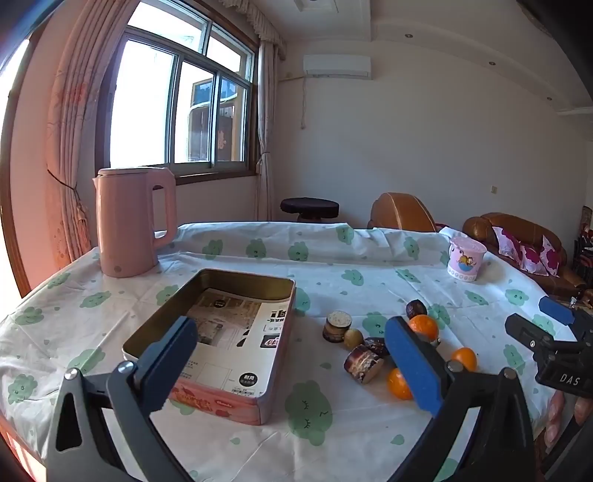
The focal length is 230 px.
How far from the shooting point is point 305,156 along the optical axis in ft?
8.153

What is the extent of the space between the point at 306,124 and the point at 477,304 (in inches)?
102.40

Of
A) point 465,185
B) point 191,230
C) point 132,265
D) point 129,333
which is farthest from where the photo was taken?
point 465,185

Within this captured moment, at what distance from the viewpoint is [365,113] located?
2.119 m

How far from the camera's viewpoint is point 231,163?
2.060 m

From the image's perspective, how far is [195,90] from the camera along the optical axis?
53.70 inches

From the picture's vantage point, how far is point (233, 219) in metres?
2.138

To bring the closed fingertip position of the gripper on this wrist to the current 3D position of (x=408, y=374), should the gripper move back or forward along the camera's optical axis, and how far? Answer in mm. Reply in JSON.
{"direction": "back", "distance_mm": 55}

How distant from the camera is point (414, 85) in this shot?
1.788 metres

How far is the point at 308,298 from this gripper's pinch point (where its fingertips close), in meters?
0.227

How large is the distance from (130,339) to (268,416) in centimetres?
15.4

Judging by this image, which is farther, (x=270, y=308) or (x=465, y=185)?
(x=465, y=185)

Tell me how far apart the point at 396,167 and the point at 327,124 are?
0.937 metres

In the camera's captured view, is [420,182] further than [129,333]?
Yes

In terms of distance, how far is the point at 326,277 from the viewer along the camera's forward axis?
0.431m

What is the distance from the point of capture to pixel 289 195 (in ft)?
8.778

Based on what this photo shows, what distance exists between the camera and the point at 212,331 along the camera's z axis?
10.67 inches

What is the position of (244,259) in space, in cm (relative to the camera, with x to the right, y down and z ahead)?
(-9.7, 1.3, 47.0)

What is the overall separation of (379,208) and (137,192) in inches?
71.80

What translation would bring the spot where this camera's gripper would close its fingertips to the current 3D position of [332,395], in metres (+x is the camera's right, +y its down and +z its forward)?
(0.042, 0.106, 0.061)

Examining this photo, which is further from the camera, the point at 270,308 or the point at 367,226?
the point at 367,226

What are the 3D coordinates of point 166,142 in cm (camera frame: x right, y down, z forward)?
(-83.8, -75.6, 124.3)

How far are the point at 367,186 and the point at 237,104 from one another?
171.5 centimetres

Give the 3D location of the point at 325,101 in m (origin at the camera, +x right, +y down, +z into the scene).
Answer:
(0.418, -1.778, 2.193)

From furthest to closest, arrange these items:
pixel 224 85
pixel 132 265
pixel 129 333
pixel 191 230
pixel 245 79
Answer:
pixel 245 79 → pixel 224 85 → pixel 191 230 → pixel 132 265 → pixel 129 333

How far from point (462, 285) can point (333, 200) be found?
228.2 cm

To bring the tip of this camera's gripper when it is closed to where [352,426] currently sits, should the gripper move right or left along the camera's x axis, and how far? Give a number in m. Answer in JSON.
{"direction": "right", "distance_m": 0.056}
